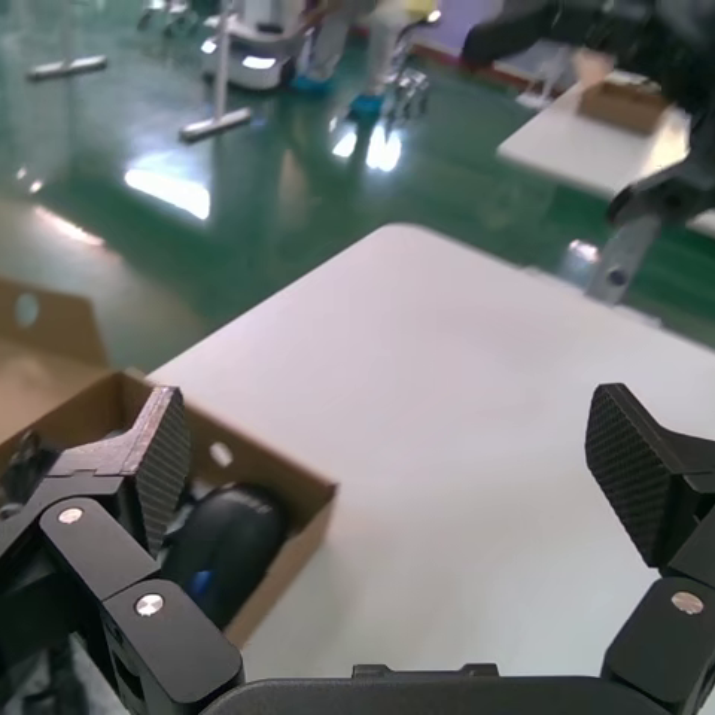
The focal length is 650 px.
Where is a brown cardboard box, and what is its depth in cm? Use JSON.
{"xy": [621, 105], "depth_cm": 146.4}
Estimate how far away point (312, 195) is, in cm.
286.5
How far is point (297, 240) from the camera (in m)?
2.502
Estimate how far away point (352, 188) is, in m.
2.995
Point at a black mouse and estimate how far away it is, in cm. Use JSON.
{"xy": [227, 542], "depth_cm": 38.6}
